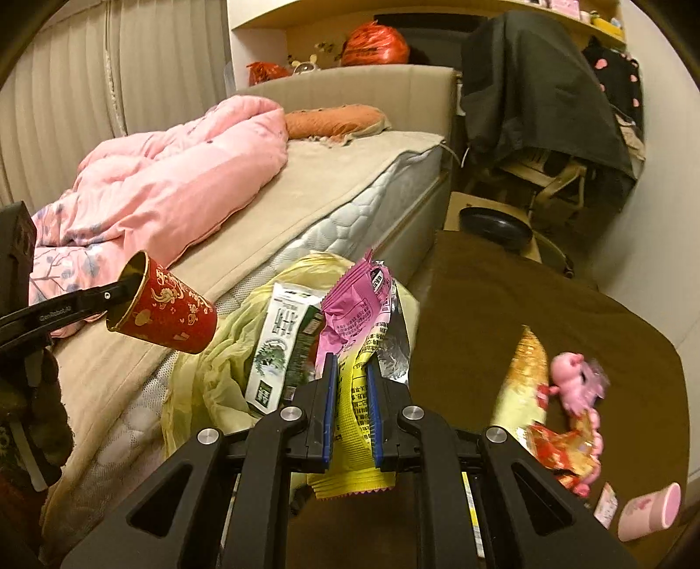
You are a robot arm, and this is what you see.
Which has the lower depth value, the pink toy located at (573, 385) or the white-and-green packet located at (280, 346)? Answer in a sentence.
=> Of the white-and-green packet located at (280, 346) and the pink toy located at (573, 385), the one nearer the lens is the pink toy.
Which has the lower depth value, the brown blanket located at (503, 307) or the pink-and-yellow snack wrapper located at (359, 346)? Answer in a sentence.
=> Of the pink-and-yellow snack wrapper located at (359, 346) and the brown blanket located at (503, 307), the one nearer the lens is the pink-and-yellow snack wrapper.
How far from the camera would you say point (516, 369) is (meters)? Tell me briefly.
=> Point (516, 369) sits 0.203 meters from the camera.
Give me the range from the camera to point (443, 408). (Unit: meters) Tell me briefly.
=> The distance between the lens and point (443, 408) is 0.204 meters.
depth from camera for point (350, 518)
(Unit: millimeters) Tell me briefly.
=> The z-distance from the camera to point (350, 518) is 144 millimeters.
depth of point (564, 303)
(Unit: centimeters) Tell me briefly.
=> Point (564, 303) is at a depth of 28.3 centimeters.
